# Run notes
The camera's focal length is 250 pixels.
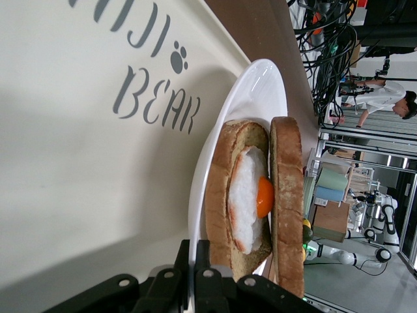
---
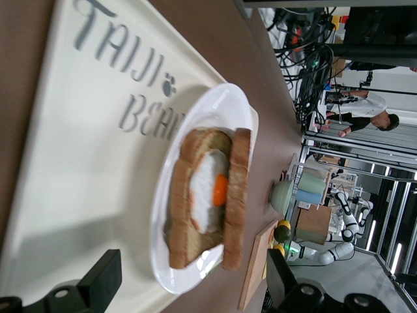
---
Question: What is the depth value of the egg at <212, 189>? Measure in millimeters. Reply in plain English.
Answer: The egg at <212, 189> has a depth from the camera of 256 mm.

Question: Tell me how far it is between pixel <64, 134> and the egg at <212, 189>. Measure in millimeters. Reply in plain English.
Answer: The actual distance between pixel <64, 134> and the egg at <212, 189> is close to 149 mm.

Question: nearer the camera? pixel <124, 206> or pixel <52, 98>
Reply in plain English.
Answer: Looking at pixel <124, 206> and pixel <52, 98>, what sits nearer the lens is pixel <52, 98>.

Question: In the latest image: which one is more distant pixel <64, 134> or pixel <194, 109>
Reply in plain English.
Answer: For pixel <64, 134> versus pixel <194, 109>, the deeper object is pixel <194, 109>.

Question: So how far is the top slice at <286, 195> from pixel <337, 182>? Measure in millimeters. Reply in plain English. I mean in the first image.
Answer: The direct distance between the top slice at <286, 195> and pixel <337, 182> works out to 941 mm.

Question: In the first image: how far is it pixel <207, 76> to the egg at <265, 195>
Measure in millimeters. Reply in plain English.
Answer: Measured in 3D, the distance from pixel <207, 76> to the egg at <265, 195> is 107 mm.

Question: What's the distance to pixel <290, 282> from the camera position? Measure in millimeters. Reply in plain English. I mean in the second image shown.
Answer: The estimated depth of pixel <290, 282> from the camera is 114 mm.

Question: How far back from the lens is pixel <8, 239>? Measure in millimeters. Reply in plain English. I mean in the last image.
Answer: Relative to the camera, pixel <8, 239> sits at a depth of 128 mm.

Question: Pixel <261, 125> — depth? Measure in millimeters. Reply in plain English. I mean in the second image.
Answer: The camera sees pixel <261, 125> at a depth of 540 mm.

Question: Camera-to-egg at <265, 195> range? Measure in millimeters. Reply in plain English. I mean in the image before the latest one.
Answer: The egg at <265, 195> lies at roughly 210 mm from the camera.

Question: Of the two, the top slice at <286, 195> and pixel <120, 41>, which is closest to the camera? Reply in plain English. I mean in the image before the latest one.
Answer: Depth-wise, of the top slice at <286, 195> and pixel <120, 41>, the nearer is pixel <120, 41>.

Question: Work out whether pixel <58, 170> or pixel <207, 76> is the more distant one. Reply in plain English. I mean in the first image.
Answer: When pixel <58, 170> and pixel <207, 76> are compared by camera distance, the farther is pixel <207, 76>.

